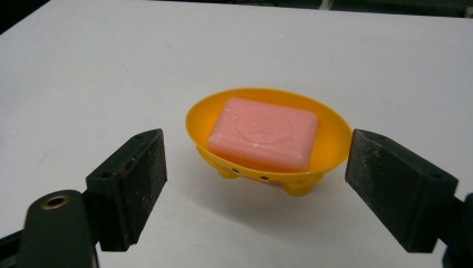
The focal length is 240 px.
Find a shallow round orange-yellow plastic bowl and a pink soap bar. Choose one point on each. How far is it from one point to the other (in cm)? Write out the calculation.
Shallow round orange-yellow plastic bowl: pixel (330, 147), depth ≈ 18.3 cm
Pink soap bar: pixel (261, 136), depth ≈ 17.6 cm
Offset across the image ≈ 5.4 cm
Depth offset = 18.3 - 17.6 = 0.7 cm
Total distance = √(offset across the image² + depth offset²) = √(5.4² + 0.7²) = 5.4 cm
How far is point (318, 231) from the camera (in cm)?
18.7
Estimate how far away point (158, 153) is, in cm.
9.4
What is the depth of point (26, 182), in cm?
25.4
